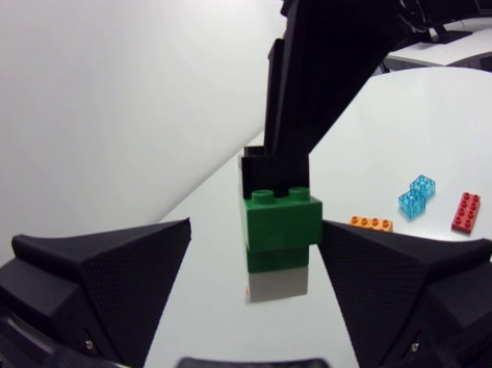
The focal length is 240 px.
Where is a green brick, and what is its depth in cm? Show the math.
Position in the image: (281, 220)
Endpoints: (242, 223), (322, 216)
Span in the image = √((322 - 242)² + (223 - 216)²) = 80 px
Physical span ≈ 3.3 cm
Depth = focal length × physical span / span in the image = 240 × 3.3 / 80 = 9.9 cm
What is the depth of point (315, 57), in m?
0.09
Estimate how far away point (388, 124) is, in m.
0.50
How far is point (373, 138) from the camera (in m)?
0.48
